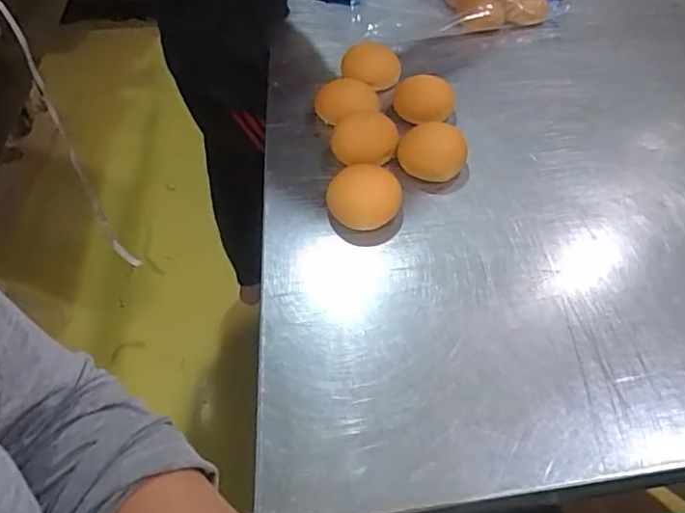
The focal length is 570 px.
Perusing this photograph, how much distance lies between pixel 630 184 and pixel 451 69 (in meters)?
0.352

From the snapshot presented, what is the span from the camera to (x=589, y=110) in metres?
0.814

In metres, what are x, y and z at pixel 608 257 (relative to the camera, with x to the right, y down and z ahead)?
(0.306, 0.003, 0.623)

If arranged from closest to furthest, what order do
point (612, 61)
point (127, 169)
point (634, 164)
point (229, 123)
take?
point (634, 164)
point (612, 61)
point (229, 123)
point (127, 169)

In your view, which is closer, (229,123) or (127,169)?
(229,123)

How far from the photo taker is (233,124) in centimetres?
107.8

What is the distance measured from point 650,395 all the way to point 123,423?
453mm

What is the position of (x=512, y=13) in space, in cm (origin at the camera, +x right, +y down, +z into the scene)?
(30.4, -43.5, 95.6)

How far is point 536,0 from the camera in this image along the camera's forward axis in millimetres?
962

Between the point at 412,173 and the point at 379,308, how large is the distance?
0.209 m

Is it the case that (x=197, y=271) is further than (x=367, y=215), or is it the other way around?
(x=197, y=271)

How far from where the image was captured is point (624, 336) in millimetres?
560

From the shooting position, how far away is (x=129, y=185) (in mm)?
2076

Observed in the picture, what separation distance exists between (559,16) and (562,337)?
2.251 feet

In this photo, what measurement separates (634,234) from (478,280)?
20.9 centimetres

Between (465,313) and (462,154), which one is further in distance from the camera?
(462,154)

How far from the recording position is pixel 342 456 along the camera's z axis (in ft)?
1.674

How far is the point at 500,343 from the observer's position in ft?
1.871

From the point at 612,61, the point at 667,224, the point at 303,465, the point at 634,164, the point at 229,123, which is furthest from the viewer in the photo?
the point at 229,123

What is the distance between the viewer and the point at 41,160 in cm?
207.6

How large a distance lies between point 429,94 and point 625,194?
0.997 ft

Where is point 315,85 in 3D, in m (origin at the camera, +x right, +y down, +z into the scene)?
(-0.039, -0.260, 0.853)

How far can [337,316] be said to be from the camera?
0.607 m
